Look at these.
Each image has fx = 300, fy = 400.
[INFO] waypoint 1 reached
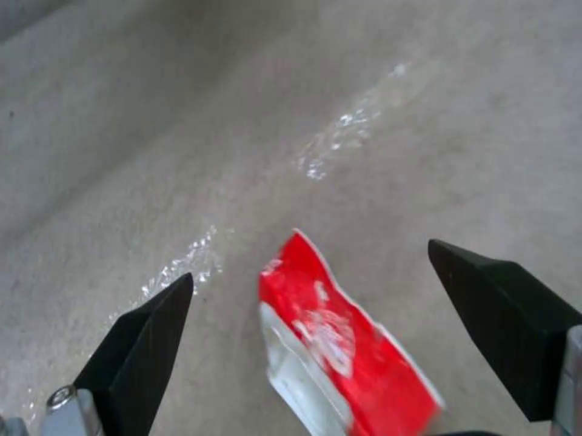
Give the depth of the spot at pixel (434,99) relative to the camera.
Approximately 37 cm.
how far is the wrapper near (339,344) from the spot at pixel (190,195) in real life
Approximately 21 cm.
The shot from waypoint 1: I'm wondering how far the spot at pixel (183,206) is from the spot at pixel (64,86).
Approximately 27 cm.
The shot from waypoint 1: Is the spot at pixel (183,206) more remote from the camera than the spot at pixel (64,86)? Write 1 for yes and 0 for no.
0
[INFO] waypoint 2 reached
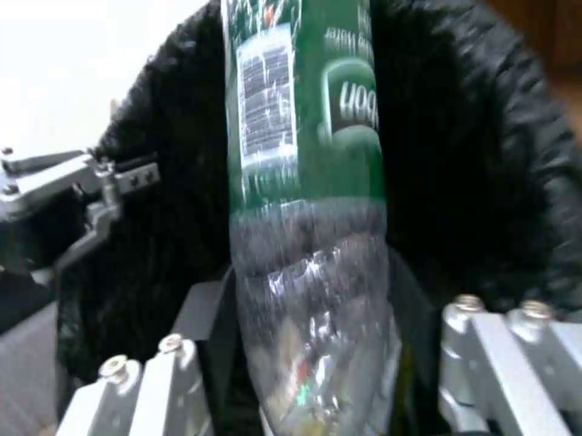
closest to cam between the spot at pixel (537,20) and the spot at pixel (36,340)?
The spot at pixel (36,340).
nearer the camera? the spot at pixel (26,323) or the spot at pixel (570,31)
The spot at pixel (26,323).
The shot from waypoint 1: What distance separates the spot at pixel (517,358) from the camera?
Approximately 8 cm.
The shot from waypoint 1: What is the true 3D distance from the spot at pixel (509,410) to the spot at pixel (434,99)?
Approximately 26 cm.
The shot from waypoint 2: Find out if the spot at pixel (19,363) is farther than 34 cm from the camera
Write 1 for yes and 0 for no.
1
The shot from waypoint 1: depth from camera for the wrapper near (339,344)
Approximately 24 cm.
